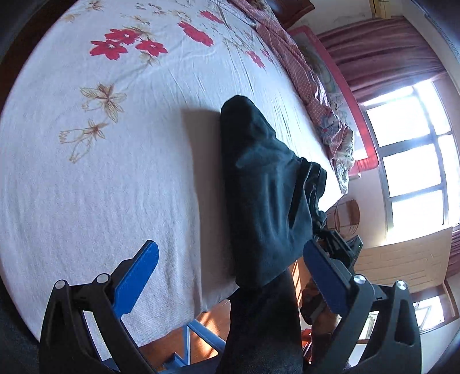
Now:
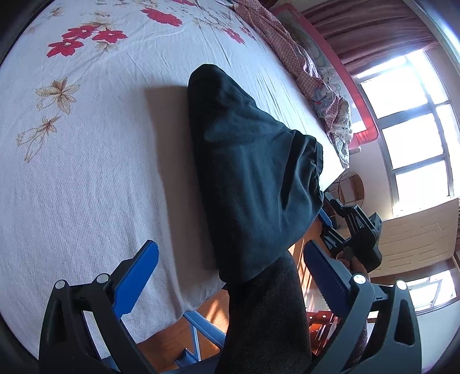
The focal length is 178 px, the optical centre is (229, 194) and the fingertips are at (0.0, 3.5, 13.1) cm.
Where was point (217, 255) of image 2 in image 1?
[236, 263]
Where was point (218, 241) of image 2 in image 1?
[239, 253]
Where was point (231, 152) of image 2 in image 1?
[255, 178]
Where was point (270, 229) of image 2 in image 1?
[280, 244]
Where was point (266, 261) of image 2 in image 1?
[276, 270]
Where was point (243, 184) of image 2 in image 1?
[263, 205]
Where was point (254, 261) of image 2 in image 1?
[267, 269]
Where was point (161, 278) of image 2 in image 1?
[188, 281]
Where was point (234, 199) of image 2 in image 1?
[255, 217]
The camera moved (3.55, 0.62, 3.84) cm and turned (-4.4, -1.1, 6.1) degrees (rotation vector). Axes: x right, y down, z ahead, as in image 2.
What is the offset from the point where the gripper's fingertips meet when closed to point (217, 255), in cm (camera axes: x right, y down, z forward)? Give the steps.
Match in image 1: (236, 263)
Lens distortion: small
Without the rotation = (236, 263) rotated by (4.4, 1.1, -6.1) degrees = (246, 247)
Parallax in x = 246 - 217 = 29 px
Pixels from centre = 246 - 229 = 17 px
Depth = (focal length * move right - pixels from centre * move ahead) / parallax = (178 * 3.55 - 17 * 3.84) / 29 = (631.9 - 65.28) / 29 = 566.62 / 29 = 19.5 cm
Right of the camera: about -1.3 cm
Down from the camera: about 6.9 cm
Offset = (right, down, depth) - fingertips = (-1.3, 6.9, 19.5) - (0.0, 3.5, 13.1) = (-1.3, 3.4, 6.4) cm
Between the fingers? no
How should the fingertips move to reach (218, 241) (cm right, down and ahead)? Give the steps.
Match in image 1: (239, 253)
Lens distortion: small
Without the rotation = (239, 253) rotated by (4.4, 1.1, -6.1) degrees = (248, 237)
Parallax in x = 248 - 218 = 30 px
Pixels from centre = 248 - 229 = 19 px
Depth = (focal length * move right - pixels from centre * move ahead) / parallax = (178 * 3.55 - 19 * 3.84) / 30 = (631.9 - 72.96) / 30 = 558.94 / 30 = 18.6 cm
Right of the camera: about -1.2 cm
Down from the camera: about 5.1 cm
Offset = (right, down, depth) - fingertips = (-1.2, 5.1, 18.6) - (0.0, 3.5, 13.1) = (-1.2, 1.6, 5.5) cm
Between the fingers? no
